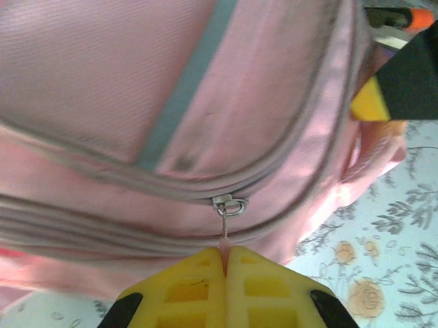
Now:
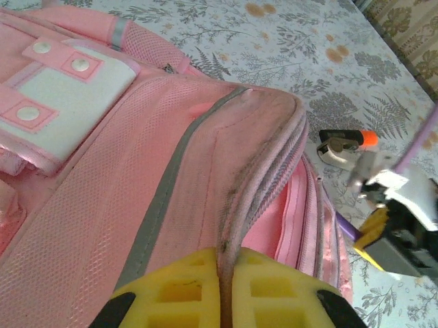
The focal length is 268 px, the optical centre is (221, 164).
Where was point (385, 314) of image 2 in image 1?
[437, 212]
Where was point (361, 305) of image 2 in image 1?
[404, 200]
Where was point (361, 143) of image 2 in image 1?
[410, 22]
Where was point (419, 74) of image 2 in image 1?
out of view
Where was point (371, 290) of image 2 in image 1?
[419, 185]
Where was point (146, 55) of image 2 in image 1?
out of view
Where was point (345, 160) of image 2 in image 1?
[386, 36]
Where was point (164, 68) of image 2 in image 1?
out of view
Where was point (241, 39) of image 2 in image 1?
out of view
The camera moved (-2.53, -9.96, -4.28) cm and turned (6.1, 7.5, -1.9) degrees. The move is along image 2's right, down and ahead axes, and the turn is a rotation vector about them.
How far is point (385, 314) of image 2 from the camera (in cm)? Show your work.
Same point in image 1: (437, 212)
Lens distortion: small
Corrected for the turn = (437, 212) rotated by (-6.1, -7.5, 1.9) degrees = (387, 243)
Parallax in y = 243 − 314 = -71 px
Pixels from centre = 243 − 164 = 79 px
Depth = (focal length × move down − pixels from centre × move ahead) / parallax = (268 × (-9.96) − 79 × (-4.28)) / (-71) = (-2669.28 − (-338.12)) / (-71) = -2331.16 / (-71) = 32.8 cm
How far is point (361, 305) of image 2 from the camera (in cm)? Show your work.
Same point in image 1: (404, 200)
Lens distortion: small
Corrected for the turn = (404, 200) rotated by (-6.1, -7.5, 1.9) degrees = (358, 231)
Parallax in y = 231 − 305 = -74 px
Pixels from centre = 231 − 164 = 67 px
Depth = (focal length × move down − pixels from centre × move ahead) / parallax = (268 × (-9.96) − 67 × (-4.28)) / (-74) = (-2669.28 − (-286.76)) / (-74) = -2382.52 / (-74) = 32.2 cm
